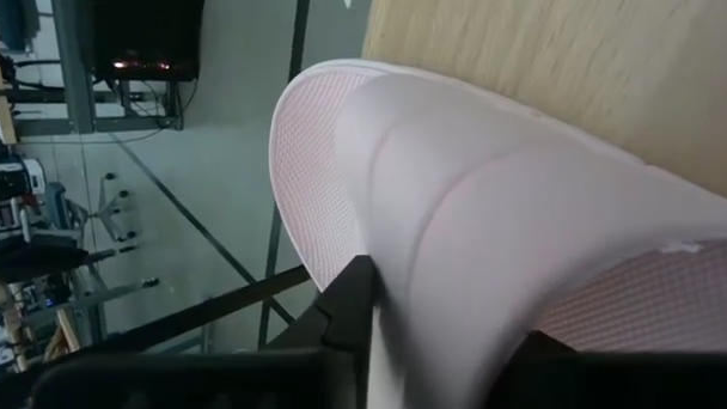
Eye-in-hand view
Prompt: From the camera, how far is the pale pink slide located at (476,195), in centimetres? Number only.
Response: 8.5

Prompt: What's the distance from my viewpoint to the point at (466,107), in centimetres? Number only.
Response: 10.7

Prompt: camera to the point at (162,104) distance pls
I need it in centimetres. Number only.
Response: 231.7

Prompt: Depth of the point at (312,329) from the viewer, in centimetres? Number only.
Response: 6.6

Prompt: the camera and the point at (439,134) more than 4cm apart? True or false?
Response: True

